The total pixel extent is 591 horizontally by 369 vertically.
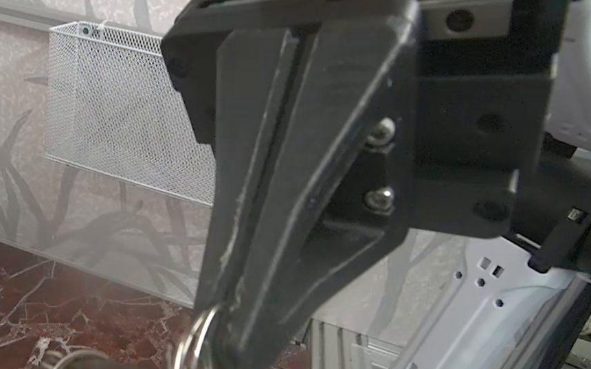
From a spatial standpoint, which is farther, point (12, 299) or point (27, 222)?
point (27, 222)

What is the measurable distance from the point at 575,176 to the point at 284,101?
0.35m

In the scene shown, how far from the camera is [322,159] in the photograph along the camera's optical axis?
0.353 feet

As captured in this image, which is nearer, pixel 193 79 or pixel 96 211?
pixel 193 79

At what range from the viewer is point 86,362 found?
9.6 cm

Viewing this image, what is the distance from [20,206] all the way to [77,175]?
0.15 meters

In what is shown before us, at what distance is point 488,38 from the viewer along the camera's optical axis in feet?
0.43

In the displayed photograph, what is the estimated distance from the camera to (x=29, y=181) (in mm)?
764

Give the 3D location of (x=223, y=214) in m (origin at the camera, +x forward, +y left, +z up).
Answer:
(0.107, 0.017, -0.007)

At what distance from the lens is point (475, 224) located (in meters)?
0.15

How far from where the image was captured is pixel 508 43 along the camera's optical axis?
131mm

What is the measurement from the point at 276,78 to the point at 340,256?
48mm

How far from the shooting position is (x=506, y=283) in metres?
0.43

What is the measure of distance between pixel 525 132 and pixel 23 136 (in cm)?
80.1

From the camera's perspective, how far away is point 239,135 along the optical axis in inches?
4.53

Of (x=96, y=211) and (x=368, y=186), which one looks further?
(x=96, y=211)

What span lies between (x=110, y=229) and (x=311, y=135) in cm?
76.7

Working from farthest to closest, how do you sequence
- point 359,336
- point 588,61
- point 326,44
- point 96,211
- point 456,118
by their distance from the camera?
point 359,336 > point 96,211 > point 588,61 > point 456,118 > point 326,44

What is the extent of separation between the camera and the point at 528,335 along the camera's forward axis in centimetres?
80.5

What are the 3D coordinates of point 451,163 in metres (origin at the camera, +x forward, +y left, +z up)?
(0.151, -0.040, 0.005)

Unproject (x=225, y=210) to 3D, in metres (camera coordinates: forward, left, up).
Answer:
(0.108, 0.017, -0.006)

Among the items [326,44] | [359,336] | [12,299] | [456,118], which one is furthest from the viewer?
[359,336]

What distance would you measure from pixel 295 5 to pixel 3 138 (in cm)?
79.9
